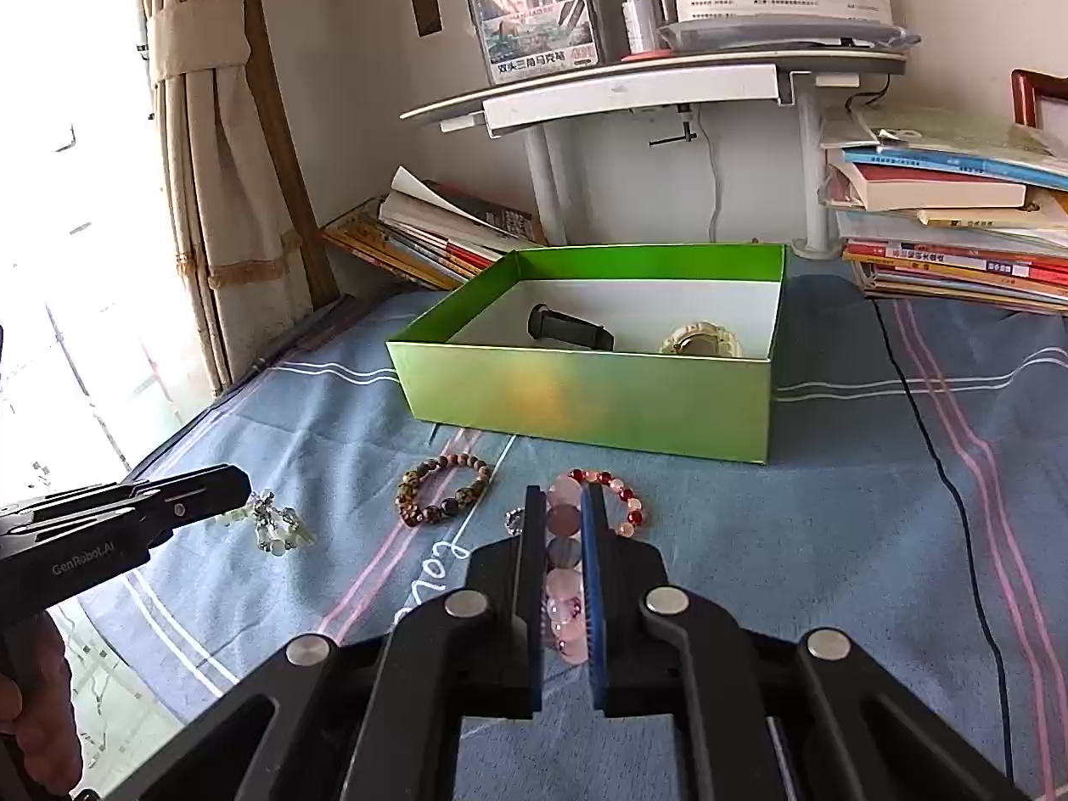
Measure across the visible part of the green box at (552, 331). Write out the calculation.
True size ≈ 29.1 cm
Edge pixels: (418, 317), (772, 355)
Size in the image = √((772 - 418)² + (355 - 317)²) = 356 px
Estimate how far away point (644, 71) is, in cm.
36.0
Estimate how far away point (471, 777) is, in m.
0.16
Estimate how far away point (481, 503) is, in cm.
31.9
